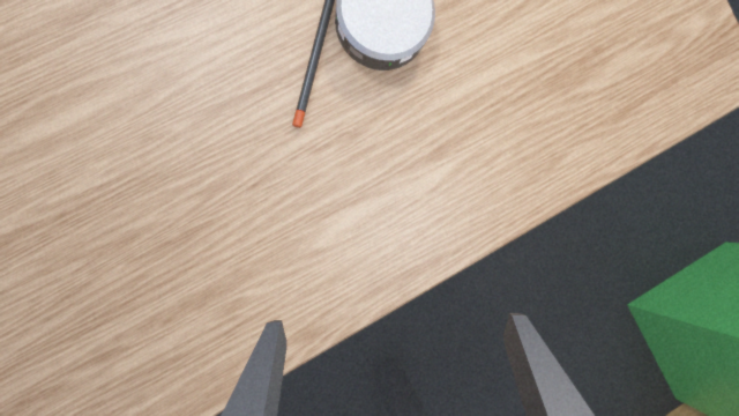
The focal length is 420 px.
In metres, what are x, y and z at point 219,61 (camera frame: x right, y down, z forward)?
(-0.131, -0.128, 0.370)

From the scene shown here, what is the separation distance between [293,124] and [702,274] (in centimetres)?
149.2

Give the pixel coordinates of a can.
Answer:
(383, 30)

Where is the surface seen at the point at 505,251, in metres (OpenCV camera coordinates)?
(0.429, 0.137, 1.332)

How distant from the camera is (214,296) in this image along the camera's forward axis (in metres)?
0.367

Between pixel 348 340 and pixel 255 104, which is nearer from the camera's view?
pixel 255 104

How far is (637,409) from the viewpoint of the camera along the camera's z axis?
54.46 inches

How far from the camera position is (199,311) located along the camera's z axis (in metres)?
0.366

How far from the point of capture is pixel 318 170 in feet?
1.245

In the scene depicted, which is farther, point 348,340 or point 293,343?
point 348,340

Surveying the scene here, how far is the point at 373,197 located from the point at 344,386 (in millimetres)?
1039

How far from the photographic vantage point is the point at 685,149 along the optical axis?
4.638 ft

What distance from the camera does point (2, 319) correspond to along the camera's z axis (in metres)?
0.347

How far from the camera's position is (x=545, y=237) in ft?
4.427

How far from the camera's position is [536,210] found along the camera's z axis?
0.405 meters

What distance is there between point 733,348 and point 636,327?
34.4 centimetres

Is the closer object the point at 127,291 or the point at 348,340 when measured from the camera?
the point at 127,291

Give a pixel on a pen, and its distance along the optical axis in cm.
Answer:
(313,64), 37.1 cm

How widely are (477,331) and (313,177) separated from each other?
1.097m
